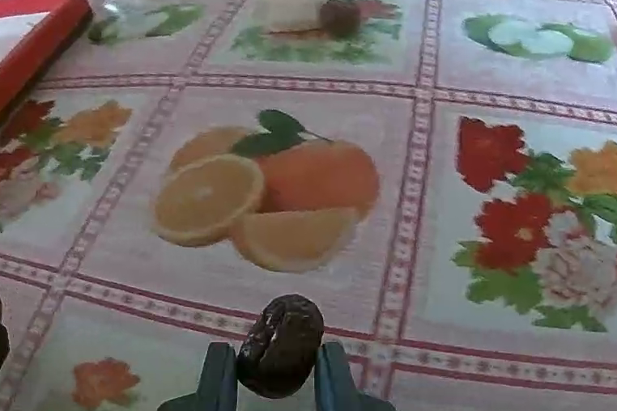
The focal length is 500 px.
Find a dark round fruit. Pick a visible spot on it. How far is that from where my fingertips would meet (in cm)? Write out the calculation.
Where the fingertips would meet: at (272, 367), depth ≈ 12.9 cm
Dark round fruit: at (279, 349), depth ≈ 11.9 cm
Forward = object depth - fingertip depth = 11.9 - 12.9 = -1.0 cm
Right of the fingertips ≈ 0.2 cm
Down from the fingertips ≈ -0.8 cm
Straight-line distance = sqrt(forward^2 + right^2 + down^2) = sqrt((-1.0)^2 + 0.2^2 + (-0.8)^2) = 1.3 cm
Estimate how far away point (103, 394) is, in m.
0.151
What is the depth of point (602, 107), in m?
0.186
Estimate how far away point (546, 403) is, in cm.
12.3
